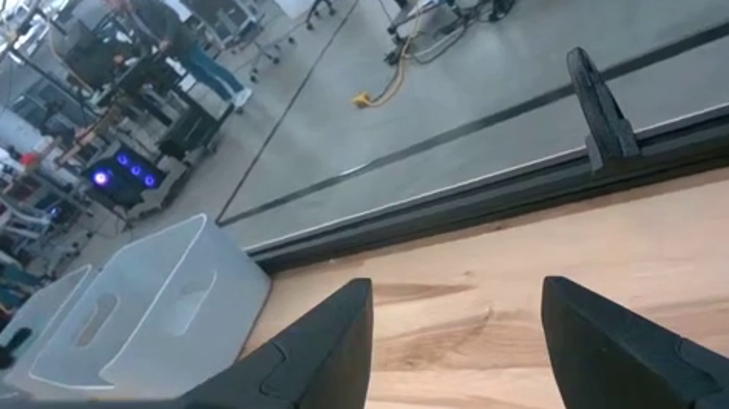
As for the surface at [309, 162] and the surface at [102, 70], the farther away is the surface at [102, 70].
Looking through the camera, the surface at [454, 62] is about 2.60 m away.
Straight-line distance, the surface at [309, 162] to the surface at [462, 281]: 2.76 m.
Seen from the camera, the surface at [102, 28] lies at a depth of 3.82 m.
